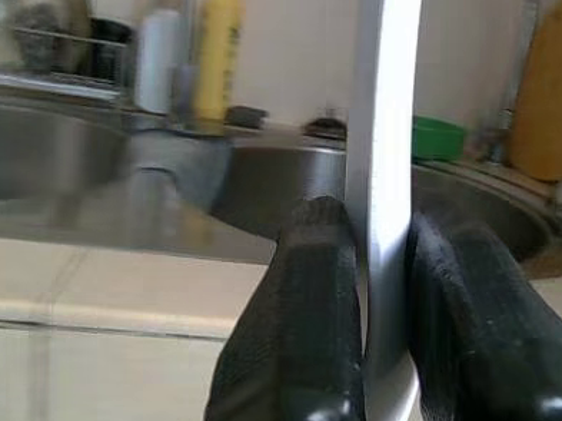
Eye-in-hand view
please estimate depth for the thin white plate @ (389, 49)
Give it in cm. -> 8.0 cm.
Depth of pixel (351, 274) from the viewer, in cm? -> 7.2 cm.
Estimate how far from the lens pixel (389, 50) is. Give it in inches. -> 3.1 in.
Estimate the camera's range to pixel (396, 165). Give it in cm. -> 8.2 cm.
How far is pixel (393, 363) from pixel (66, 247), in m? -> 0.308 m.
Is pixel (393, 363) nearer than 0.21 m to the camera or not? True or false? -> True.
